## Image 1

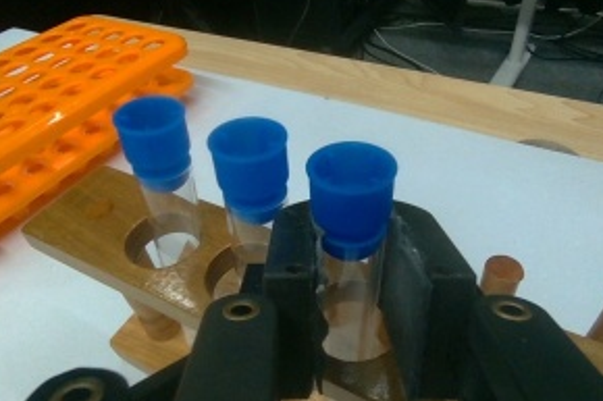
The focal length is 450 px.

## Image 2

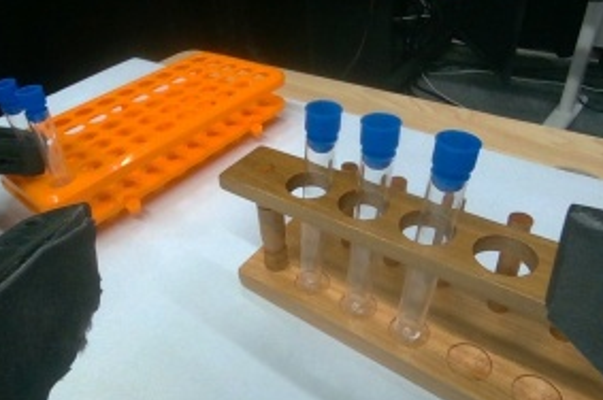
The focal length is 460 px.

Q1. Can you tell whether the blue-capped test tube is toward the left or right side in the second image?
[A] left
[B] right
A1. B

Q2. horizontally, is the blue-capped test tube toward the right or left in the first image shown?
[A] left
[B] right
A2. A

